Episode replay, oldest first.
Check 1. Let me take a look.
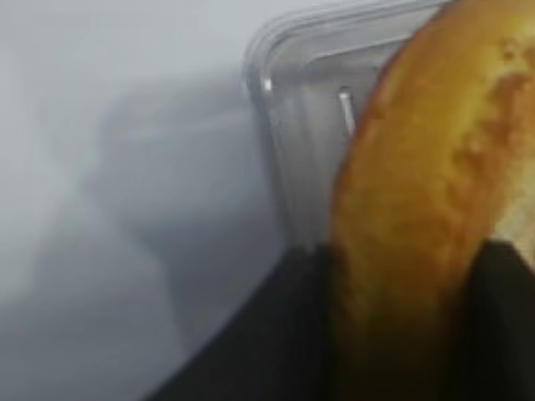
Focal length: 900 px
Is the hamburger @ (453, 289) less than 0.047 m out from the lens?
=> no
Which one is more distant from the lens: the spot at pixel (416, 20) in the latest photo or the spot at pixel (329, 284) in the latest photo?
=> the spot at pixel (416, 20) in the latest photo
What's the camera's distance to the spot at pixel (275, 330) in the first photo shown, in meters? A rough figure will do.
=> 0.09 m
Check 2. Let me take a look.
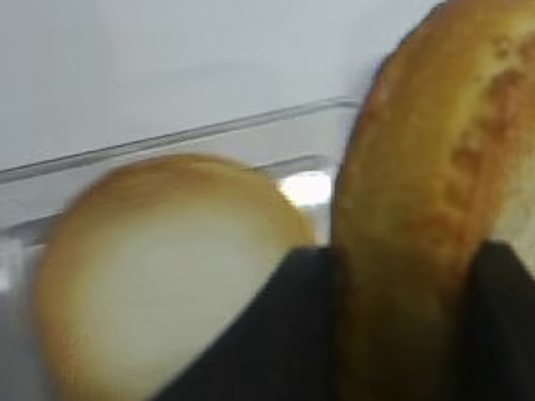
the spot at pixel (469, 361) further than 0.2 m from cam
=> no
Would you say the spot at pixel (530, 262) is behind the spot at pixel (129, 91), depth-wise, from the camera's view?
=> no
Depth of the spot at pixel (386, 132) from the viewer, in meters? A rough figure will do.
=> 0.12 m
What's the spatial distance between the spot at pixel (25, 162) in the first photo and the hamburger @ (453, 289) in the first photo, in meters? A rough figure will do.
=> 0.12 m
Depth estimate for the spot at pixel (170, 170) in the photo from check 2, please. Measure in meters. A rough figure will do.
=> 0.30 m
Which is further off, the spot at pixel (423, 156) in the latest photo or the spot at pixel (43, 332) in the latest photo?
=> the spot at pixel (43, 332) in the latest photo
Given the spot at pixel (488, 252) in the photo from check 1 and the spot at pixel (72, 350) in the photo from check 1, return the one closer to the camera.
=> the spot at pixel (488, 252) in the photo from check 1
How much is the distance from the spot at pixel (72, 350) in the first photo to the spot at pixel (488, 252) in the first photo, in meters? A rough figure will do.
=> 0.12 m
